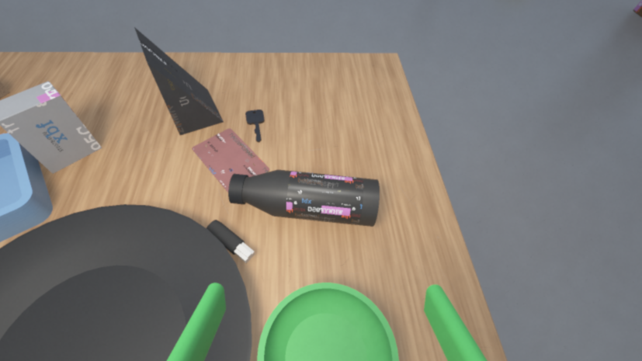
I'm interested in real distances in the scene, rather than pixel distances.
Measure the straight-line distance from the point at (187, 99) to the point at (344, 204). Around 21.4cm
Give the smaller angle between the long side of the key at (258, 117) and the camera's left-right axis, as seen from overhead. Around 77 degrees
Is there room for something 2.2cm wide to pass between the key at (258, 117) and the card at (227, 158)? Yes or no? No
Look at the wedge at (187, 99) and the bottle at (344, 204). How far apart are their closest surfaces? Around 10.7cm
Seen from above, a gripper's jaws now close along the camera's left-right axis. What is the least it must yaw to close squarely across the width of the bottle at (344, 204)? Around 90 degrees
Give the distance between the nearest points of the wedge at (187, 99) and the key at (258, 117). Around 2.8cm
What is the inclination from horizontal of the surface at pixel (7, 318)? Around 17 degrees
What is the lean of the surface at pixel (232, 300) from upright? Around 71 degrees
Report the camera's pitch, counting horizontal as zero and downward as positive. Around 54 degrees
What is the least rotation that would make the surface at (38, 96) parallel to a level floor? Around 0 degrees
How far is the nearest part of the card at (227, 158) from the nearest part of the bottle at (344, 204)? Around 1.1cm
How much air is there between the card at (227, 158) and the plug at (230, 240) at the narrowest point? Around 3.7cm
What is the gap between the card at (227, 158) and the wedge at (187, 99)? Around 1.4cm
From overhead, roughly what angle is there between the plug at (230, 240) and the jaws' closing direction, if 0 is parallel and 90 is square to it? Around 37 degrees
